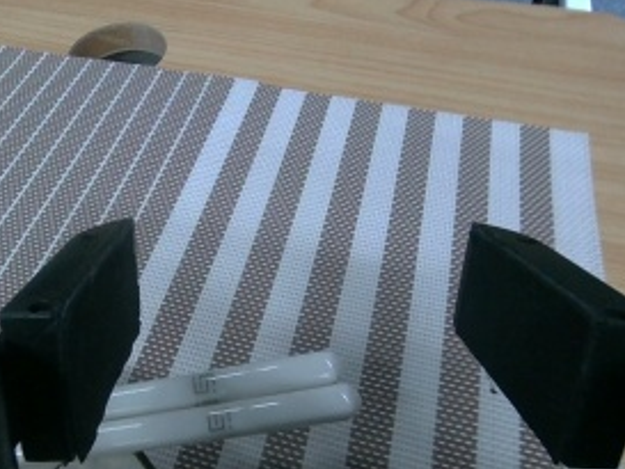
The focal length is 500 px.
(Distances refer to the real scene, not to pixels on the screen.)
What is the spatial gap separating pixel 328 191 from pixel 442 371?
7.6 centimetres

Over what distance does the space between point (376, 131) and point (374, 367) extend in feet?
0.33

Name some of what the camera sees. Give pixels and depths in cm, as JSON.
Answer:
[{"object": "placemat", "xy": [314, 188], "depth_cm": 19.3}]

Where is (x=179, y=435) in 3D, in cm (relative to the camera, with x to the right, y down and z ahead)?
(-2.9, 4.3, 10.4)

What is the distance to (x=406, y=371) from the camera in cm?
15.5

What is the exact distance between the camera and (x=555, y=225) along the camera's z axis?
18.9 cm

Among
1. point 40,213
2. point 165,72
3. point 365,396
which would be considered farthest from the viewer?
point 165,72

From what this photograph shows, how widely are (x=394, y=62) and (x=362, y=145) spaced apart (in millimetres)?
57

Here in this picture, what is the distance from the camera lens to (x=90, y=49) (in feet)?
0.80

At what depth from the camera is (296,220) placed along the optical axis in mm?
184

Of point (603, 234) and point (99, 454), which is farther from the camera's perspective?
point (603, 234)

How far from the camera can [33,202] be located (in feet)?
0.60

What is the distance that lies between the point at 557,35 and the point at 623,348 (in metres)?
0.23

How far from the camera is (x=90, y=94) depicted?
0.719 ft

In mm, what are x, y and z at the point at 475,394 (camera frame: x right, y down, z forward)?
(47, 47, 152)

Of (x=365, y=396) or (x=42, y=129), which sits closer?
(x=365, y=396)

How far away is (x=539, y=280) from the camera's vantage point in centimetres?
8.1

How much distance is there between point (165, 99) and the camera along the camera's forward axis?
0.22 meters
